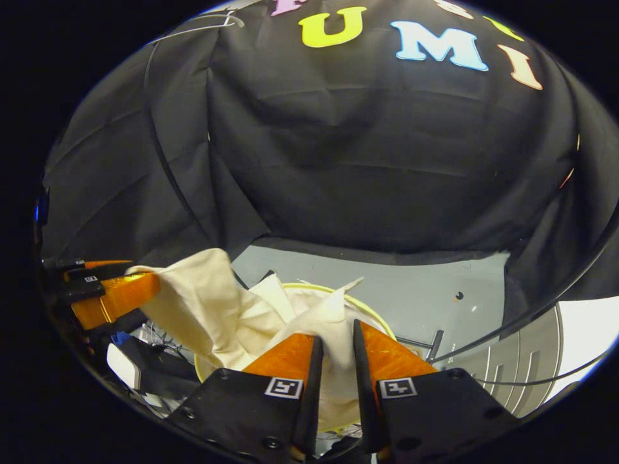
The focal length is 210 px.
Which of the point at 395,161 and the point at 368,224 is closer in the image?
the point at 395,161

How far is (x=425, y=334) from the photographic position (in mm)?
651

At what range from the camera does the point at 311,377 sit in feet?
0.261

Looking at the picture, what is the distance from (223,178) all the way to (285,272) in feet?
2.048

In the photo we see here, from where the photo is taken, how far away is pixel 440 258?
90.7 centimetres

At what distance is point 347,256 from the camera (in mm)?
1046

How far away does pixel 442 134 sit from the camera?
54.2 centimetres

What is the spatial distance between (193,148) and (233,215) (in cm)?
46.0

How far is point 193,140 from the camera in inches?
30.78

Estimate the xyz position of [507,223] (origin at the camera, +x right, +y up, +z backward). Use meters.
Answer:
(0.948, 0.058, -0.654)

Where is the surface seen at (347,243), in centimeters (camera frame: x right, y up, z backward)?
(20.0, -6.8, -108.2)

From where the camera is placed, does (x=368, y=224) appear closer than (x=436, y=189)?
No

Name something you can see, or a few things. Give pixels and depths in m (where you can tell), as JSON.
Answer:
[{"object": "grey floor", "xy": [434, 283], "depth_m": 0.821}, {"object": "clothes", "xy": [229, 310]}]

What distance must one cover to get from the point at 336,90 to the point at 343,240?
81.2 centimetres

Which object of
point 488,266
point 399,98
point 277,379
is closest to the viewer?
point 277,379

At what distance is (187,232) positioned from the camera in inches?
37.29

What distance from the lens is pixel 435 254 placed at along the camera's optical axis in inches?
36.62

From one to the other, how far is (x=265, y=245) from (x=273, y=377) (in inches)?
45.01
